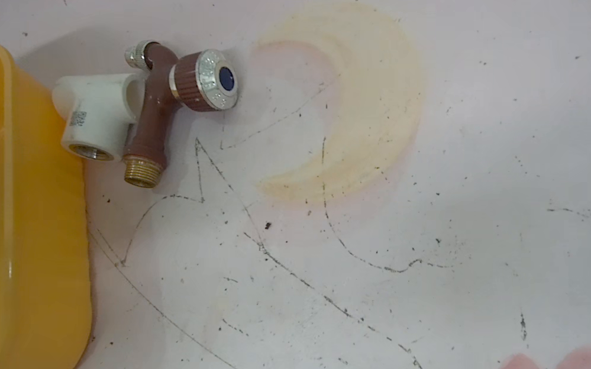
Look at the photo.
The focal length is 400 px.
For this photo, is pixel (417, 290) or pixel (345, 87) closer to the camera? Answer in JSON. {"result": "pixel (417, 290)"}
For this photo, is pixel (321, 283) or pixel (367, 71) closer to the camera? Answer in JSON. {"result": "pixel (321, 283)"}
For this photo, is pixel (566, 329) or pixel (535, 17) closer to the camera? Answer in JSON. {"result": "pixel (566, 329)"}
Depth estimate for pixel (58, 321), please. Give it in millimetres. A rough figure will do. Answer in JSON. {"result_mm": 271}
